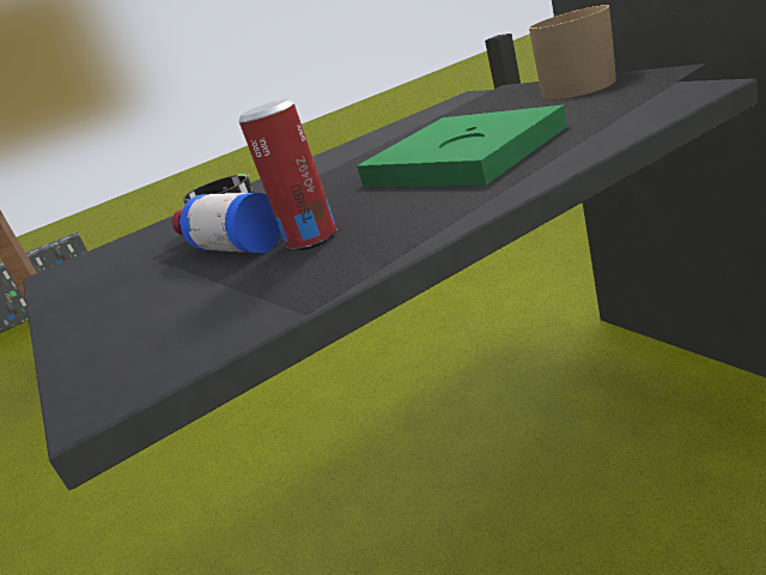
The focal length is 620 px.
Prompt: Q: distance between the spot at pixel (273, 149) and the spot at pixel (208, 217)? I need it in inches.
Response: 4.6

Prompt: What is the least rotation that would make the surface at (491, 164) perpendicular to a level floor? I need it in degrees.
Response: 0

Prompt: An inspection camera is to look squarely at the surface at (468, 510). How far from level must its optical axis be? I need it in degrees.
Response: 90

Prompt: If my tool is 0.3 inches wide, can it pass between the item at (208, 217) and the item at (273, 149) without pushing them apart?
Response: Yes

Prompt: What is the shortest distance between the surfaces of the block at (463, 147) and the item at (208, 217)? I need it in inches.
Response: 5.3

